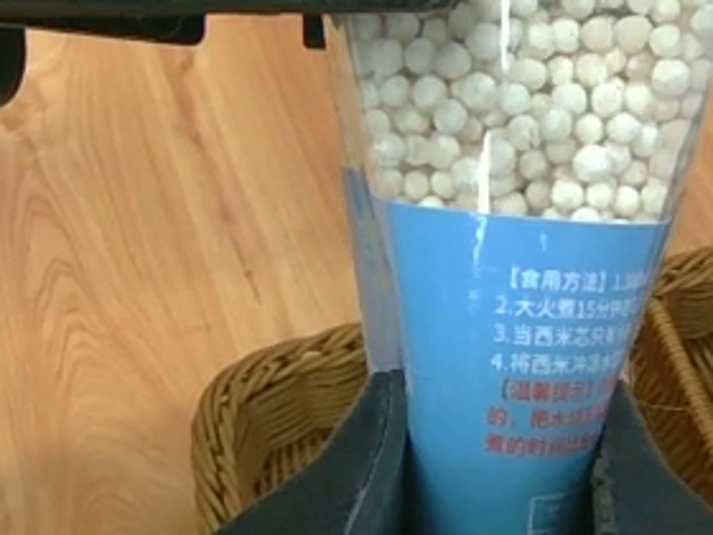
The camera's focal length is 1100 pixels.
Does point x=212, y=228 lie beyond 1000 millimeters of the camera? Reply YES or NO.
NO

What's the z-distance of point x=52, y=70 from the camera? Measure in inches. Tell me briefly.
Measured from the camera, point x=52, y=70 is 25.0 inches away.

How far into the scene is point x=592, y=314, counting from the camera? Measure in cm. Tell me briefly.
Along the camera's viewing axis, point x=592, y=314 is 11.3 centimeters out.

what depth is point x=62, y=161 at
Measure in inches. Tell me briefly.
In camera coordinates, point x=62, y=161 has a depth of 23.4 inches.

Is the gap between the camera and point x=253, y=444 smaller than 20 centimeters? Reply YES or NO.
NO

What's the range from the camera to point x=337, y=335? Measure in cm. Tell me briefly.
Point x=337, y=335 lies at roughly 44.9 centimeters from the camera.

